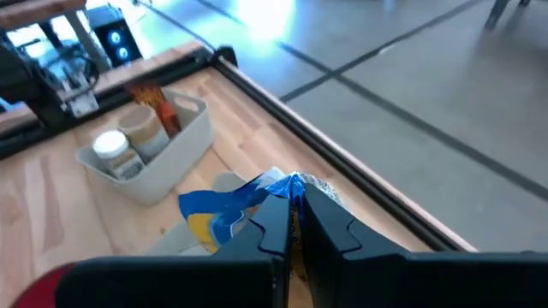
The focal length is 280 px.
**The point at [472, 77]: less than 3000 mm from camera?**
yes

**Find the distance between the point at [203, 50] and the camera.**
72.8 cm

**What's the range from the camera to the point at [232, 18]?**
292.1 cm

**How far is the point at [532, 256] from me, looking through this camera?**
3.5 cm

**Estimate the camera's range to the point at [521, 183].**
132.1 cm

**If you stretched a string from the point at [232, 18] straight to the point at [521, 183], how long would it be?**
275.6 cm

